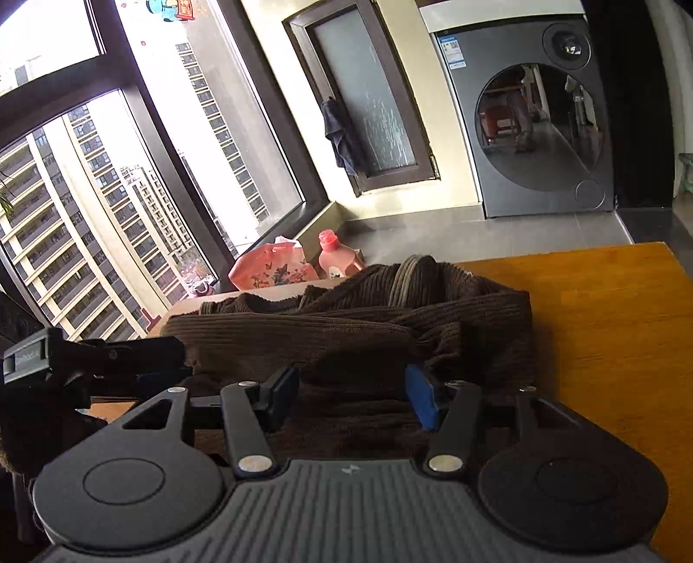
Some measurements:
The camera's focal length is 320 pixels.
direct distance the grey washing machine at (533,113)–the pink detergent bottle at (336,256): 893 mm
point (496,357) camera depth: 136 mm
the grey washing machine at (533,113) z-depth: 899 mm
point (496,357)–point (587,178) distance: 1266 mm
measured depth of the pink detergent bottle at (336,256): 1010 mm
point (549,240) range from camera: 1032 mm
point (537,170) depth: 1033 mm
